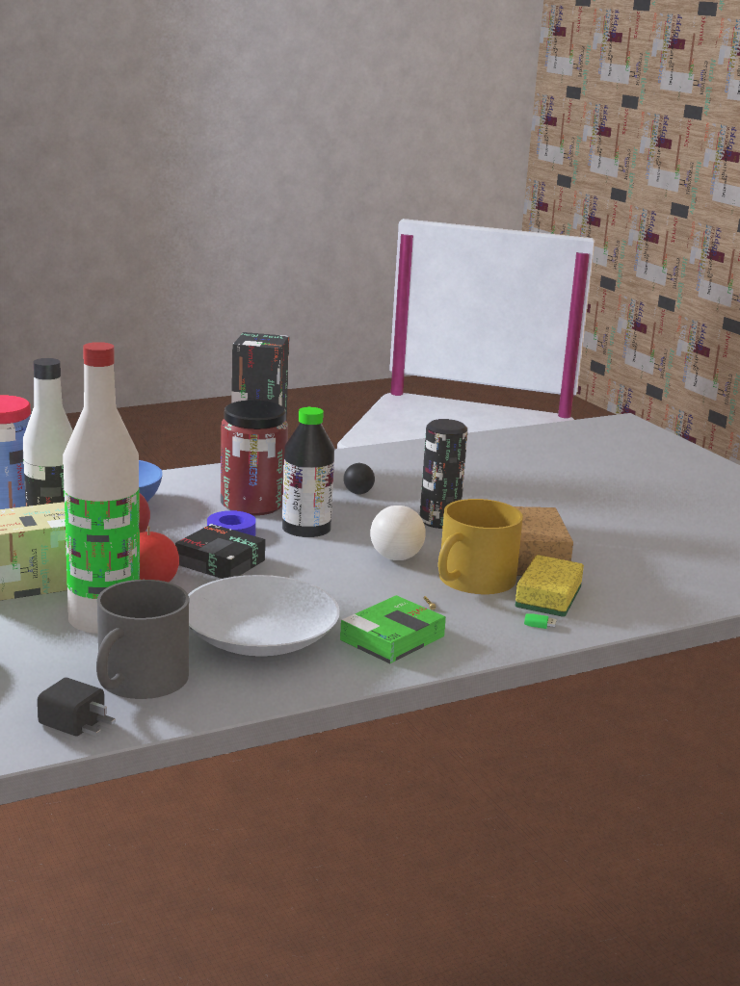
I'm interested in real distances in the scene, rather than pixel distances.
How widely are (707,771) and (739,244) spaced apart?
1947 millimetres

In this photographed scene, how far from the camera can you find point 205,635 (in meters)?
1.328

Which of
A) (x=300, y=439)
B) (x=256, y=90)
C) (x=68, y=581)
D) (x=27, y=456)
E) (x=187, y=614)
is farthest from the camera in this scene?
(x=256, y=90)

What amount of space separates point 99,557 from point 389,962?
0.896 metres

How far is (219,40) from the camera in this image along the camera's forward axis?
13.109 feet

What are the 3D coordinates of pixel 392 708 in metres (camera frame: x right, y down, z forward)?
(0.023, 0.215, 1.319)

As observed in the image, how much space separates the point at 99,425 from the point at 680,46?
10.418ft

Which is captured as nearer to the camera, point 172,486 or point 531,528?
point 531,528

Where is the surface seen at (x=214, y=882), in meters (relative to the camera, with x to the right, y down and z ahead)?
(-0.244, 0.612, 2.077)

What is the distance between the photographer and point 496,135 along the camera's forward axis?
459.6 centimetres

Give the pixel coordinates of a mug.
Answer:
(479,548)

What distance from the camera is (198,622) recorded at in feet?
4.569

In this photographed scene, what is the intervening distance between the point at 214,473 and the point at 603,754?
1.052 m

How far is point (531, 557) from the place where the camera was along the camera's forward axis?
1.575 meters

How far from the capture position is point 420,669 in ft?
4.447

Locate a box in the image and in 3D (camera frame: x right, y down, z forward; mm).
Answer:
[221,552], at (-172, 68, 1530)

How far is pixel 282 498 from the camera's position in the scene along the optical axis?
5.661ft

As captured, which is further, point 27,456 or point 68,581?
point 27,456

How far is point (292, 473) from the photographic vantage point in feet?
5.352
